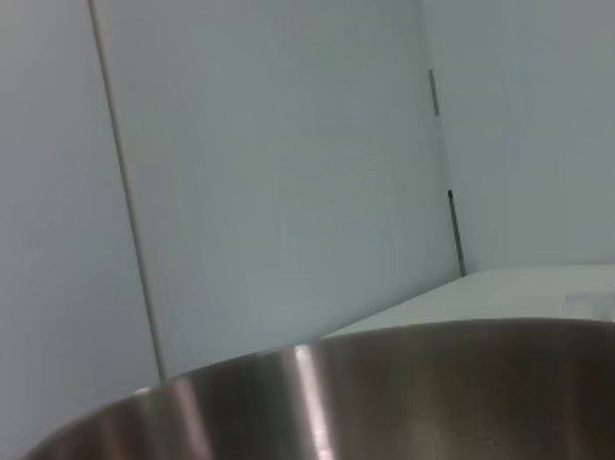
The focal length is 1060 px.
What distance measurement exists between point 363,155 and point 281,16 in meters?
0.148

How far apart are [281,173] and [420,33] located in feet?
0.803

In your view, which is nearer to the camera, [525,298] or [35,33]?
[35,33]

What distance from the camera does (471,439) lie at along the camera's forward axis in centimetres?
39.0

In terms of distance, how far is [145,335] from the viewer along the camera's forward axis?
756 mm

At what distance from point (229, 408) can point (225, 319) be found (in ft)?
1.380

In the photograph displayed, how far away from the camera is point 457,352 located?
400 mm

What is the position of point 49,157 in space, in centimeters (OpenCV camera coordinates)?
(-17.2, -4.8, 70.4)

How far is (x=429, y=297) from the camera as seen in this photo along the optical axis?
95.9 centimetres

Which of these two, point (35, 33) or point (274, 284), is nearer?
point (35, 33)

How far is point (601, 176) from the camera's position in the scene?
942 millimetres

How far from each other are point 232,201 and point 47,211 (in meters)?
0.170

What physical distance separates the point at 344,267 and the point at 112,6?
1.012 feet

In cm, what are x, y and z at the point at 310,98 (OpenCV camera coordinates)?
(0.3, -11.2, 90.0)

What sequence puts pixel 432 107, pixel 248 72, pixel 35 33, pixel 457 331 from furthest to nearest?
pixel 432 107 → pixel 248 72 → pixel 35 33 → pixel 457 331

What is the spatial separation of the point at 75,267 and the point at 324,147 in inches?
10.94

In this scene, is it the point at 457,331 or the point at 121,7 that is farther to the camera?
the point at 121,7

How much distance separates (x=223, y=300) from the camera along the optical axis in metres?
0.814

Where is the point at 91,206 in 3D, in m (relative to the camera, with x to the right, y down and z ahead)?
(-0.149, -0.016, 0.727)

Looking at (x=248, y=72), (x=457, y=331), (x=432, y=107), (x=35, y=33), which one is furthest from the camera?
(x=432, y=107)

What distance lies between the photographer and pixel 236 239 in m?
0.827

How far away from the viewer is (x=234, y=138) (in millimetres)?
831

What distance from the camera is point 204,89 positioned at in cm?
81.1
